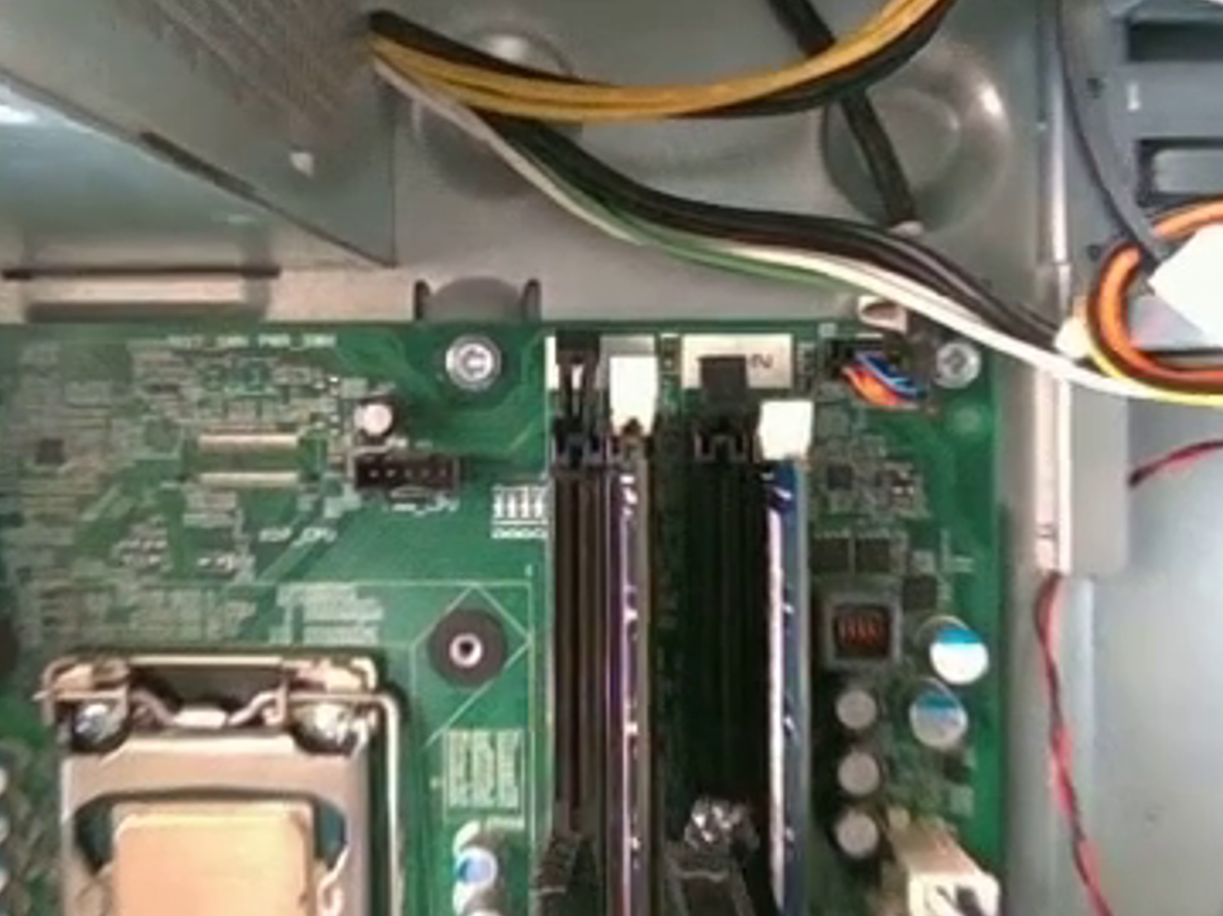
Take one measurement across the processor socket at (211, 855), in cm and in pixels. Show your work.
Actual size ≈ 5.0 cm
Endpoints: (63, 865), (397, 844)
Size in pixels = sqrt((397 - 63)^2 + (865 - 844)^2) = 335 px
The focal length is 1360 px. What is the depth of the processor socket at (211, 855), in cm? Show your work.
Depth = focal length * actual size / size in pixels = 1360 * 5.0 / 335 = 20.3 cm
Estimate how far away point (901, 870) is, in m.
0.19
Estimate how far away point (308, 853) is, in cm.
20.0
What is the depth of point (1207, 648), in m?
0.22
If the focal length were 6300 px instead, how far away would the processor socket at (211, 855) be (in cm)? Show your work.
Depth = focal length * actual size / size in pixels = 6300 * 5.0 / 335 = 94.0 cm
